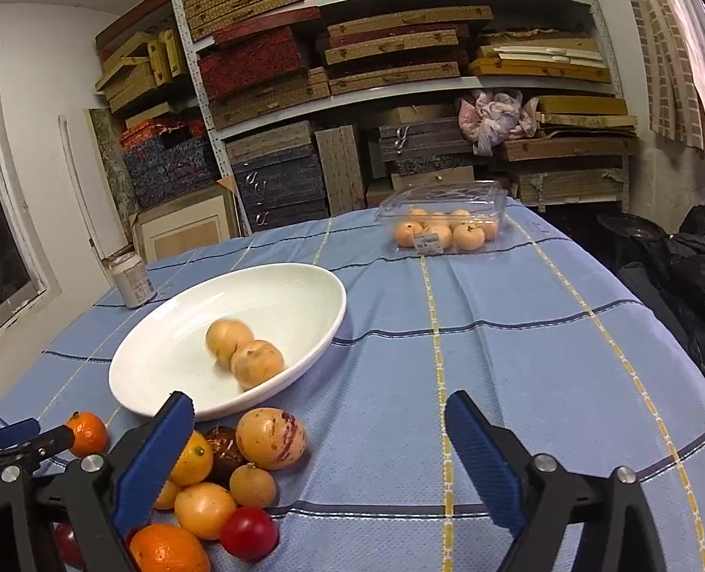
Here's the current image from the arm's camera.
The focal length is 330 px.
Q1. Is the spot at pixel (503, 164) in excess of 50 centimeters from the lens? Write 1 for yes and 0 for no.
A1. 1

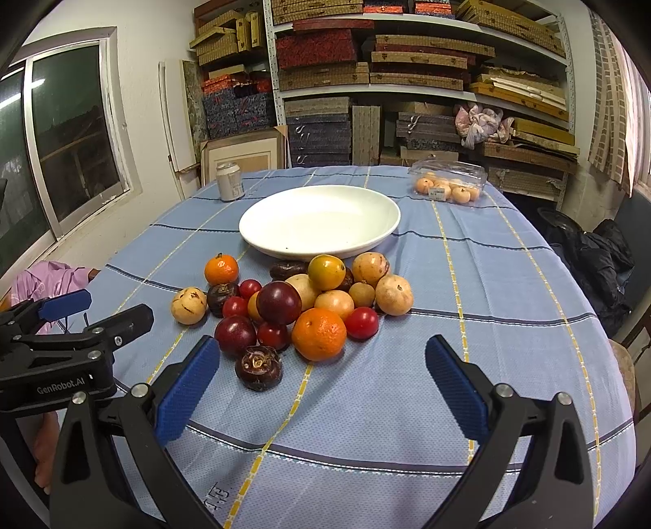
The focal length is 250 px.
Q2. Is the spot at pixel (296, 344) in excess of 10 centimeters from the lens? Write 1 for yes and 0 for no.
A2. 1

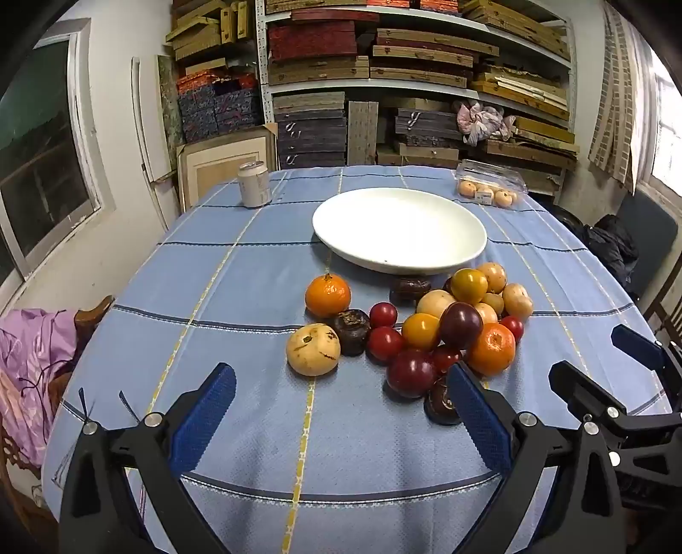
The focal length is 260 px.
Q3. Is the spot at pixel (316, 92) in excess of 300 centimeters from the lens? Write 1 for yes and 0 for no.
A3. 0

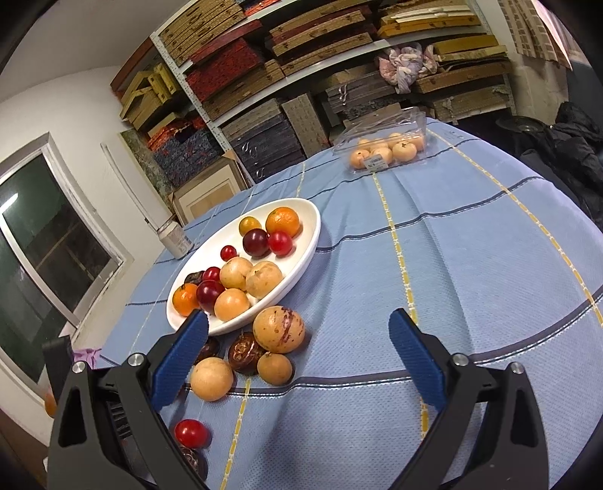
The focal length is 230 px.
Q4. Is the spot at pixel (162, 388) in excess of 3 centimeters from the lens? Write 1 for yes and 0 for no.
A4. 1

